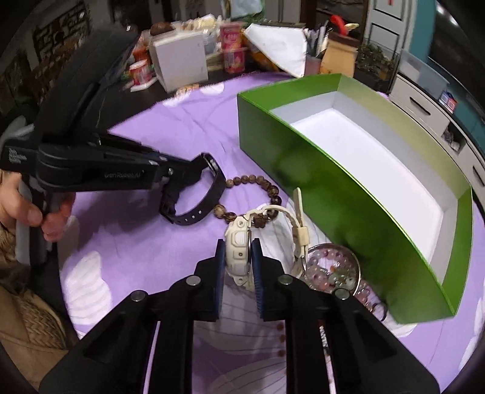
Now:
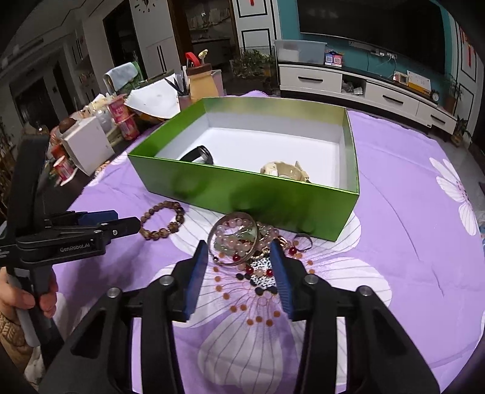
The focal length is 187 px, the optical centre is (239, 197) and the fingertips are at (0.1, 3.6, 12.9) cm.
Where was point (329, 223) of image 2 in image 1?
[406, 307]
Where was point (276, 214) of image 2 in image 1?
[375, 270]
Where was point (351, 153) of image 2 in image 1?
[461, 254]
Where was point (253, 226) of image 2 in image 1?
[353, 274]
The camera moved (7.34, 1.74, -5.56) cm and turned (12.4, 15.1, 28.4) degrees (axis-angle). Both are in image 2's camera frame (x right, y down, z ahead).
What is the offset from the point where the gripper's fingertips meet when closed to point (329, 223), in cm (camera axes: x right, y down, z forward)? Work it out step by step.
In image 1: (406, 307)
Lens distortion: too large to triangulate
Depth by eye ~ 16.0 cm
Right of the camera ~ 8.5 cm
Down from the camera ~ 2.5 cm
From the fingertips = (right, down, depth) - fingertips = (8.5, 2.5, 16.0) - (0.1, 3.6, 12.9) = (8.4, -1.1, 3.1) cm
Between the fingers? no
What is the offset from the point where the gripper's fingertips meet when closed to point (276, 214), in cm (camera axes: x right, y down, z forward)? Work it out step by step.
In image 1: (375, 270)
Lens distortion: too large to triangulate
Depth by eye ~ 18.2 cm
Right of the camera = (x - centre x) * depth / focal length = (276 - 239) * 18.2 / 187 = 3.6 cm
Down from the camera = (y - centre y) * depth / focal length = (214 - 197) * 18.2 / 187 = 1.7 cm
From the fingertips = (right, down, depth) - fingertips = (3.6, 1.7, 18.2) - (0.1, 3.6, 12.9) = (3.5, -1.9, 5.3) cm
Between the fingers? no
